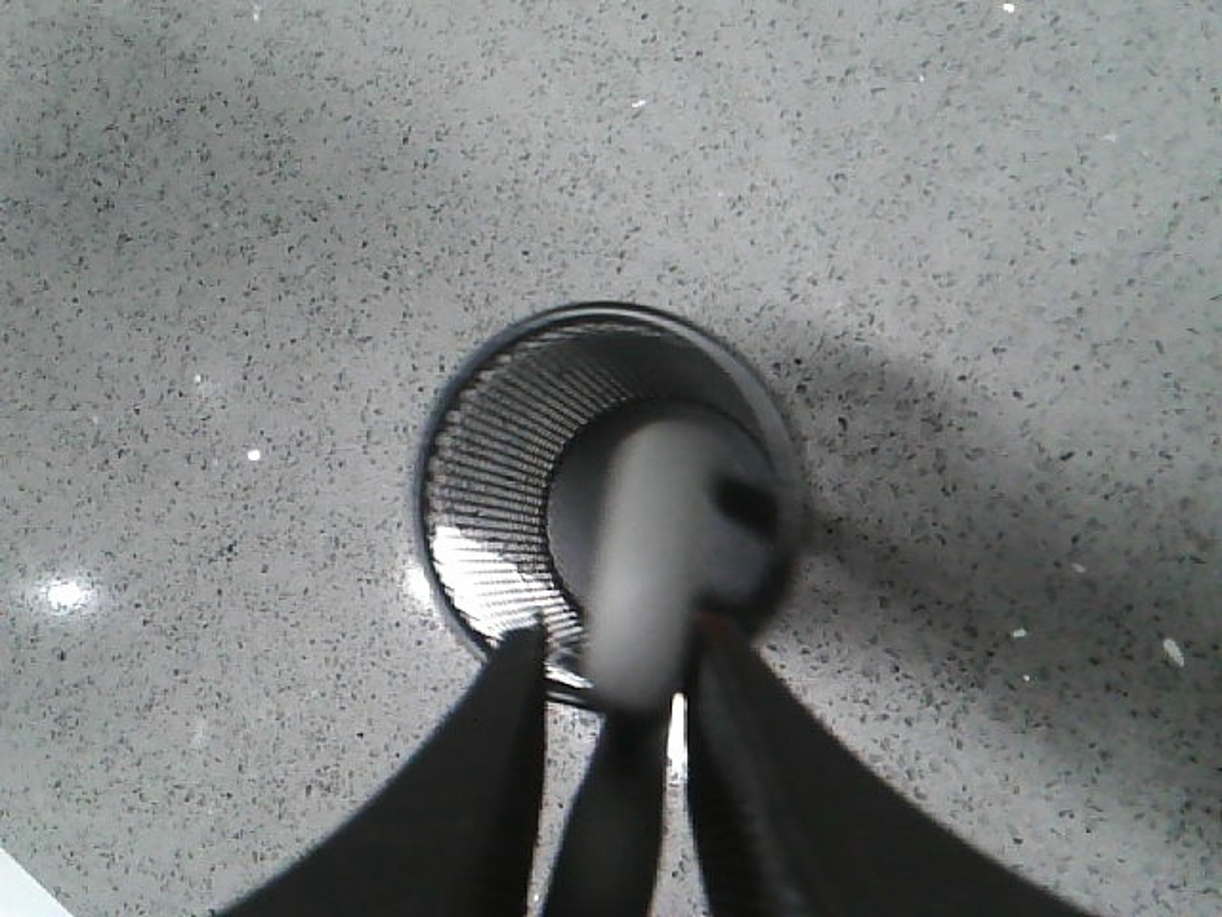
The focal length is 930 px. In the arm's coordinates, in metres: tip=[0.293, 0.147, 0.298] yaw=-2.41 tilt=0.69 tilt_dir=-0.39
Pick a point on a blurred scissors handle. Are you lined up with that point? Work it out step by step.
Blurred scissors handle: at (652, 553)
Where the gripper would land, going straight down: (623, 693)
Gap right in the image: about 0.005 m
Gap up in the image: about 0.017 m
Image right, in the arm's axes = (cos(yaw), sin(yaw)) = (cos(-2.41), sin(-2.41)) = (-0.744, -0.668)
Image up, in the arm's axes = (-sin(yaw), cos(yaw)) = (0.668, -0.744)
Move = gap right * image right + gap up * image up = 0.005 * (-0.744, -0.668) + 0.017 * (0.668, -0.744) = (0.008, -0.016) m
Goal = tip + move = (0.293, 0.147) + (0.008, -0.016) = (0.301, 0.131) m
Length of the move = sqrt(0.008^2 + (-0.016)^2) = 0.018 m
Lined up (within 0.02 m)? 0.018 < 0.02, so yes
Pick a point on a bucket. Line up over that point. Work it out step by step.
Bucket: at (497, 497)
Where the gripper would land, going straight down: (623, 693)
Gap right in the image: about -0.077 m
Gap up in the image: about 0.050 m
Image right, in the arm's axes = (cos(yaw), sin(yaw)) = (cos(-2.41), sin(-2.41)) = (-0.744, -0.668)
Image up, in the arm's axes = (-sin(yaw), cos(yaw)) = (0.668, -0.744)
Move = gap right * image right + gap up * image up = -0.077 * (-0.744, -0.668) + 0.050 * (0.668, -0.744) = (0.091, 0.014) m
Goal = tip + move = (0.293, 0.147) + (0.091, 0.014) = (0.384, 0.161) m
Length of the move = sqrt(0.091^2 + 0.014^2) = 0.092 m
Lined up before moving (within 0.02 m)? 0.092 >= 0.02, so no
